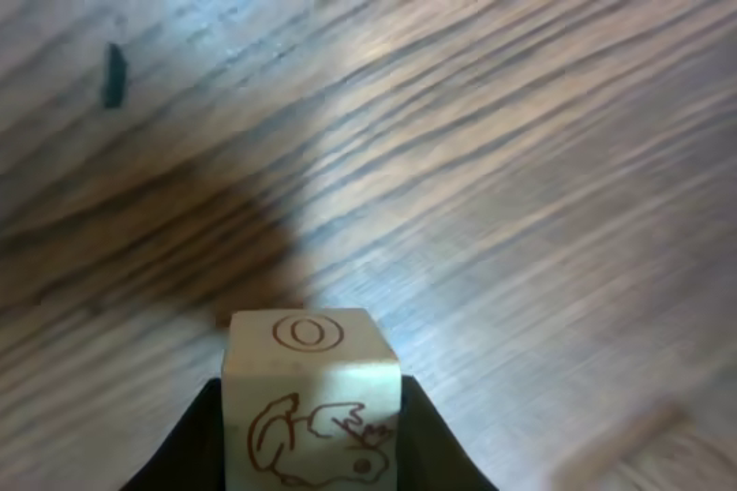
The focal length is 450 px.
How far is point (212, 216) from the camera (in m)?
0.11
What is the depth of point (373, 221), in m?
0.12
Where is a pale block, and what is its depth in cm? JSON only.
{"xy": [310, 383], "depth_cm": 7.3}
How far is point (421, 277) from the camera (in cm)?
12.7
